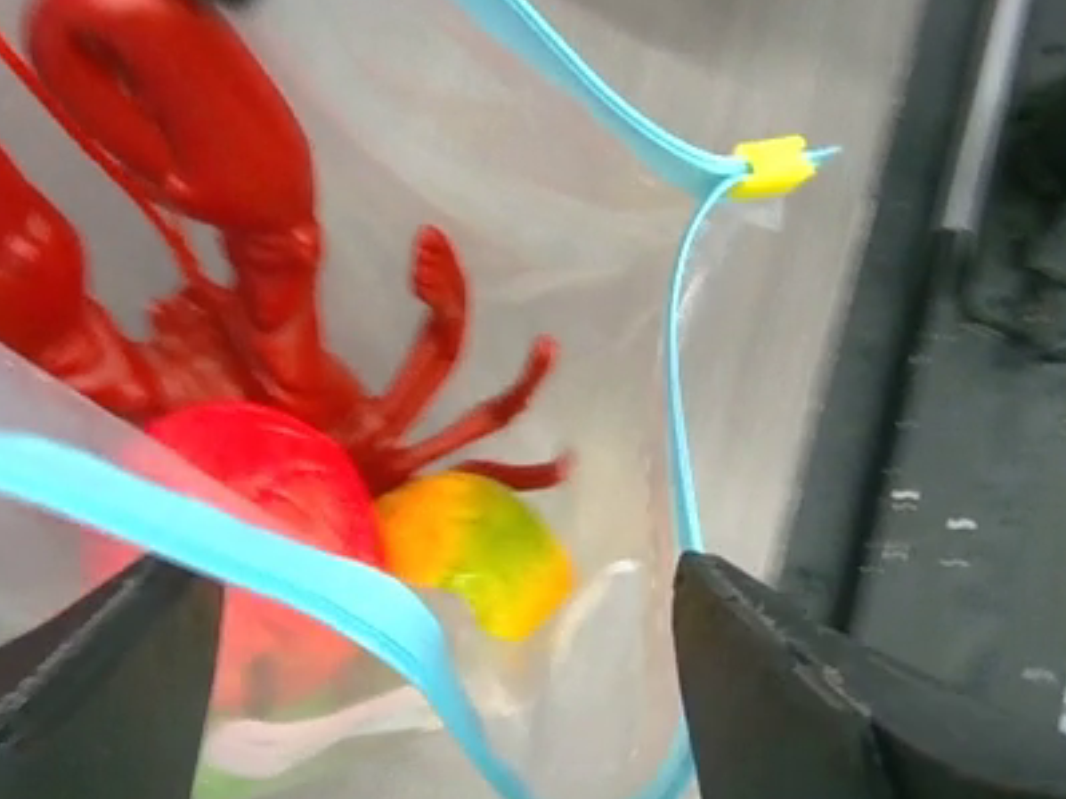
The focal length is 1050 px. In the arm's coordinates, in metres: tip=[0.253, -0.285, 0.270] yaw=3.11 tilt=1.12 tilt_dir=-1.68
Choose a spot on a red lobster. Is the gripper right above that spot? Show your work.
Red lobster: pixel (134, 62)
Going straight down, the gripper lands at: (339, 652)
Gap right in the image ≈ -0.050 m
Gap up in the image ≈ 0.087 m
Image right, in the arm's axes = (cos(yaw), sin(yaw)) = (cos(3.11), sin(3.11)) = (-1.000, 0.032)
Image up, in the arm's axes = (-sin(yaw), cos(yaw)) = (-0.032, -1.000)
Move = gap right × image right + gap up × image up = -0.050 × (-1.000, 0.032) + 0.087 × (-0.032, -1.000) = (0.047, -0.089) m
Target = tip + move = (0.253, -0.285) + (0.047, -0.089) = (0.300, -0.374) m
Distance to move = √(0.047² + (-0.089)²) = 0.101 m
Lined up (within 0.02 m)? 0.101 ≥ 0.02, so no
